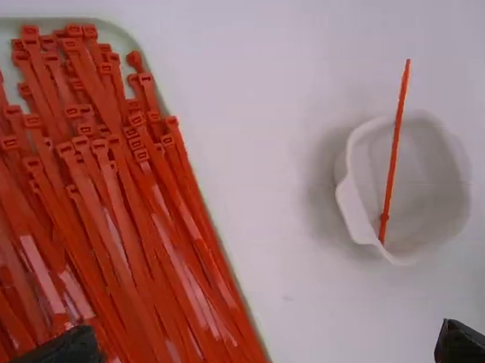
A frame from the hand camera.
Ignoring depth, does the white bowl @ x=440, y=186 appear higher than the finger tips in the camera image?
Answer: yes
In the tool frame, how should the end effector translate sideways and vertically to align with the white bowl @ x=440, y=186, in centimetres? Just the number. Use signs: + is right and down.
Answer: [21.3, 8.2]
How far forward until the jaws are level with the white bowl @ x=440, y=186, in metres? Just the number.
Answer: 0.324
